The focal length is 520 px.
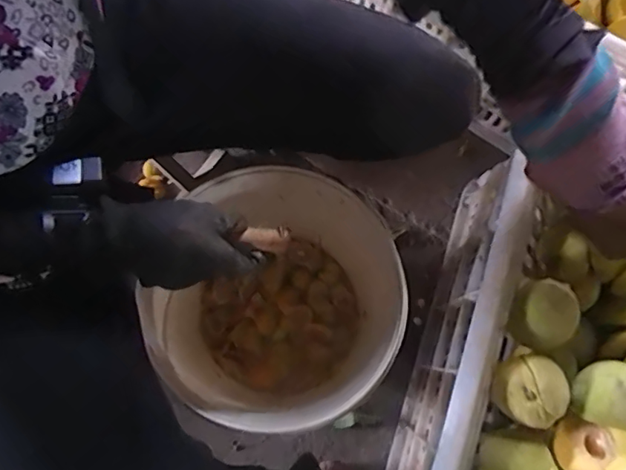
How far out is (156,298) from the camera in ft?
1.777

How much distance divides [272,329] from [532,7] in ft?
1.762

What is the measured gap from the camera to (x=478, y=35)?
12.97 inches

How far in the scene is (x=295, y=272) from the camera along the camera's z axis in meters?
0.750

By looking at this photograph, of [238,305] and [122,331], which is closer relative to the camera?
[122,331]

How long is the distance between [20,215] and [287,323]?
43.1 centimetres

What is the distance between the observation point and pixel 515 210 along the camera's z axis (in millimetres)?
431

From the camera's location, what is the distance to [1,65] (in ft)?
1.094

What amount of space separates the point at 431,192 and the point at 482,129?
12.1 cm

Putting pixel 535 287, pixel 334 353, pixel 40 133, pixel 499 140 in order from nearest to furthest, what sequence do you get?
1. pixel 40 133
2. pixel 535 287
3. pixel 334 353
4. pixel 499 140

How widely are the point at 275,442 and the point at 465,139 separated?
54.1cm

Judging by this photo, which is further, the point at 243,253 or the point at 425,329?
the point at 425,329

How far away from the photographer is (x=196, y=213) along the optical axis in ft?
1.360

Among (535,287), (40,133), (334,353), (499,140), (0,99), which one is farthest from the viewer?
(499,140)

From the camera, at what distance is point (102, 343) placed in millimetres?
380

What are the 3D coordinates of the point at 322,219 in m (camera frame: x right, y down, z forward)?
(0.012, -0.021, 0.689)

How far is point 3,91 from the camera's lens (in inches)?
13.28

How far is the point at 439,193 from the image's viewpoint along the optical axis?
2.710 feet

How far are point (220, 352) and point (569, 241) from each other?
1.583 ft

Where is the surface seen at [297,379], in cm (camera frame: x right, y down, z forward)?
(-2.3, 20.2, 72.3)

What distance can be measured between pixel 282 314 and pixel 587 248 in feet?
1.362

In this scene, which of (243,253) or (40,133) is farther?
(243,253)

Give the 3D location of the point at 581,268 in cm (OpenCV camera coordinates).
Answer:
(21.8, 2.7, 44.1)
